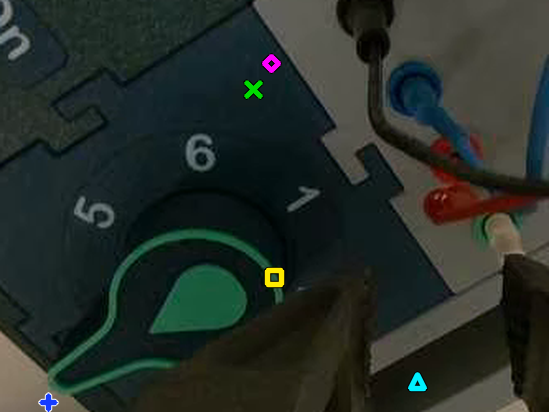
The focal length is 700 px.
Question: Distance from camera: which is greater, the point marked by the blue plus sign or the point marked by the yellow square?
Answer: The point marked by the blue plus sign.

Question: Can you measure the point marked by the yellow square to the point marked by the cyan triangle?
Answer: Approximately 0.078 meters.

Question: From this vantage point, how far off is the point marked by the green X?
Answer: Approximately 0.173 meters.

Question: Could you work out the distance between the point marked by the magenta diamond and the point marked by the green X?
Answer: Approximately 0.008 meters.

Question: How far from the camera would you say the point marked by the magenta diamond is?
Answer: Approximately 0.169 meters.

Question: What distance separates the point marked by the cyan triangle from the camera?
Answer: Approximately 0.223 meters.

